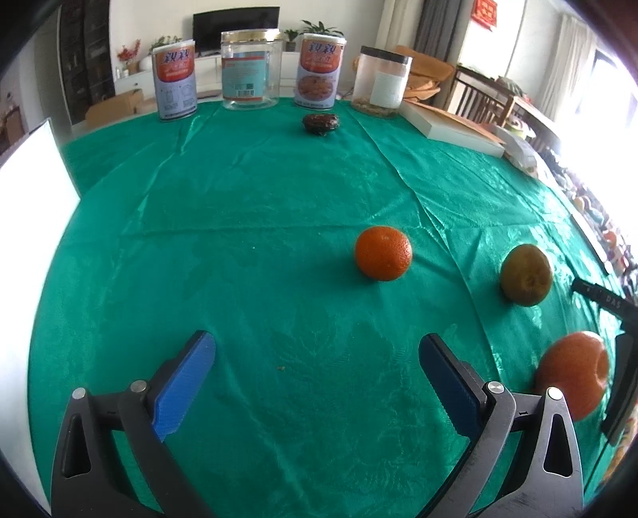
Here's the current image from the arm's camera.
gripper aperture needed for the small orange at pixel (382, 249)? I need it in centimetres. Number only.
3.3

Distance of the small orange at pixel (382, 249) relative to the dark wrinkled fruit at pixel (315, 123)? I need it in centimetres. Number only.
18.8

What's the distance from my viewpoint to the dark wrinkled fruit at pixel (315, 123)? I need it in centimetres. Number only.
24.2

Tell me the distance from the camera to the small orange at pixel (382, 249). I need it in centimetres. Number only.
13.2

